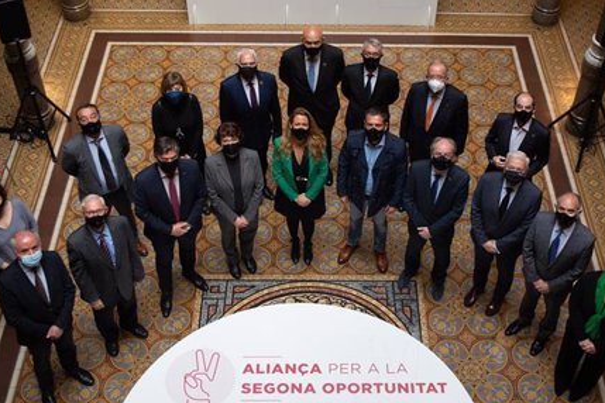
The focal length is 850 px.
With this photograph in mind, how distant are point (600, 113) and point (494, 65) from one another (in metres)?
1.32

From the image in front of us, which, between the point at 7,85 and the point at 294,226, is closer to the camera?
the point at 294,226

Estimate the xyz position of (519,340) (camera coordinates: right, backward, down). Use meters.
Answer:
(1.76, -6.92, 1.12)

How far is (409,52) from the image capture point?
32.1 ft

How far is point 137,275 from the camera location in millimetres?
6492

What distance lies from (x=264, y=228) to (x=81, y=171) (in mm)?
1833

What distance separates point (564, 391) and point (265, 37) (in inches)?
212

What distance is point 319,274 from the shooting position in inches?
292

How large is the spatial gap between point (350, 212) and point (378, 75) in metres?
1.21

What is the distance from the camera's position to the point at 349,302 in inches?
283

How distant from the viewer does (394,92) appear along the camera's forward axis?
7.33 meters

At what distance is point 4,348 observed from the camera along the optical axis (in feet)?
22.7

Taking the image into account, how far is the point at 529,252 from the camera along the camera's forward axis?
20.4ft

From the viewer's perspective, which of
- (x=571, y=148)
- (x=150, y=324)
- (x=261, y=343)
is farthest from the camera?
(x=571, y=148)

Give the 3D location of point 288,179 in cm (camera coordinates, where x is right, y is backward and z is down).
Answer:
(-11, -675, -17)

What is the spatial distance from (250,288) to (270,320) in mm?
1215

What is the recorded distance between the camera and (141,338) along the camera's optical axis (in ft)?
22.8

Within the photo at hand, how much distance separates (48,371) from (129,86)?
389cm

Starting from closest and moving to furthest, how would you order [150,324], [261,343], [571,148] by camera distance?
[261,343], [150,324], [571,148]

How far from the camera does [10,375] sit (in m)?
6.72

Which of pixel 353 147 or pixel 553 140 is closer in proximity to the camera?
pixel 353 147

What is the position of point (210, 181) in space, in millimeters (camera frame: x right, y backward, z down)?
(-713, -6641, -160)

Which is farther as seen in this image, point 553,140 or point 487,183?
point 553,140
